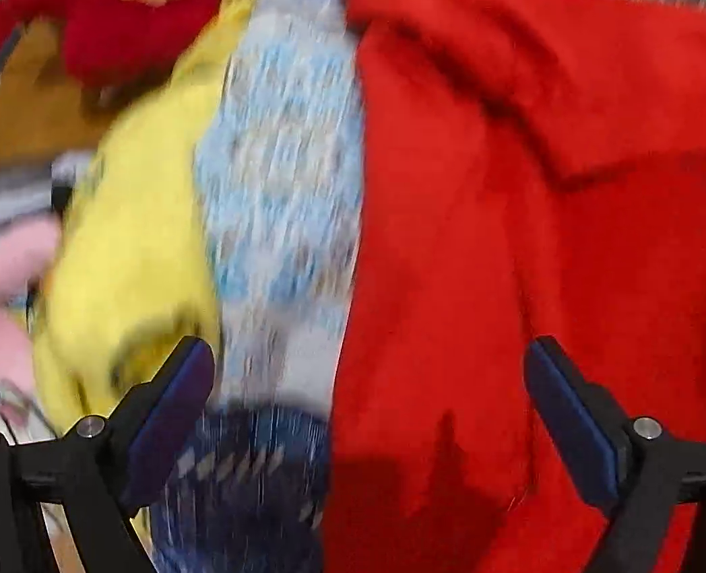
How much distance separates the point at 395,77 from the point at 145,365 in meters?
0.201

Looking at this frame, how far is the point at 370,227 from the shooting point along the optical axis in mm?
196

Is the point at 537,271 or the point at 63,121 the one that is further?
the point at 63,121

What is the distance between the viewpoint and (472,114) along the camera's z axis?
249 mm

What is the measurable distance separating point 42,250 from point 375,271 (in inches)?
14.43

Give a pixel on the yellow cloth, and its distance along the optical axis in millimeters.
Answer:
[125,226], 158 millimeters

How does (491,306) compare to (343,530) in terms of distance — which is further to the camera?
(491,306)

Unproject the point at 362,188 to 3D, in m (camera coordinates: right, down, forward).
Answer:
(0.005, -0.048, 0.199)

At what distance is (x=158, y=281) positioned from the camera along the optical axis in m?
0.151

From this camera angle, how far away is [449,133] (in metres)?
0.225

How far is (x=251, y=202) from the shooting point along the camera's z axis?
0.185m

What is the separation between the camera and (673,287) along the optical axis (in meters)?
0.192

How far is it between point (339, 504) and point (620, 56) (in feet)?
1.260

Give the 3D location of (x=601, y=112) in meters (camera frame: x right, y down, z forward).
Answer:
(0.183, -0.122, 0.244)

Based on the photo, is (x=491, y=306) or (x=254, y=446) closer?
(x=254, y=446)

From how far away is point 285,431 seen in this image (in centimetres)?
19.3

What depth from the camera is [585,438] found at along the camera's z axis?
76mm

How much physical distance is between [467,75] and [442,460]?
23.5 cm
